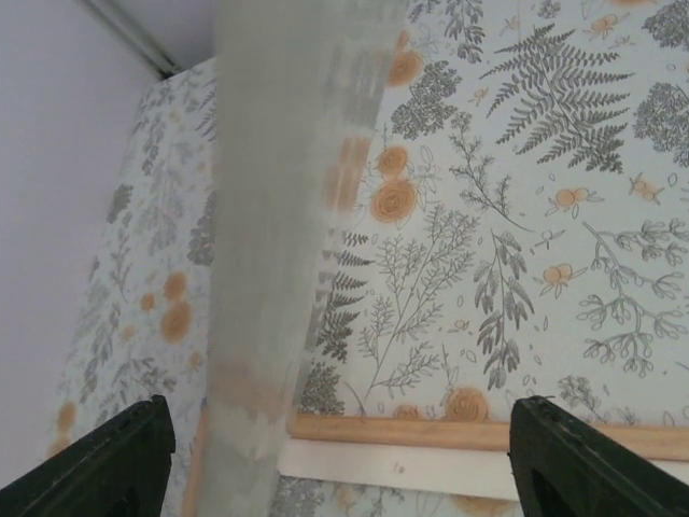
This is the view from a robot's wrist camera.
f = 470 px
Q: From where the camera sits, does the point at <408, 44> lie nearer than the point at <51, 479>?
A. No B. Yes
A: A
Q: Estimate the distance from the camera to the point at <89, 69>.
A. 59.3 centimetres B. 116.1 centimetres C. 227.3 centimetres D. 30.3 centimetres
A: A
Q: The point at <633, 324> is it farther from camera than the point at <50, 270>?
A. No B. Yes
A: A
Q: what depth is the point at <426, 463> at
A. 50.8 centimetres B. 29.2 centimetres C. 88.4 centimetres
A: B
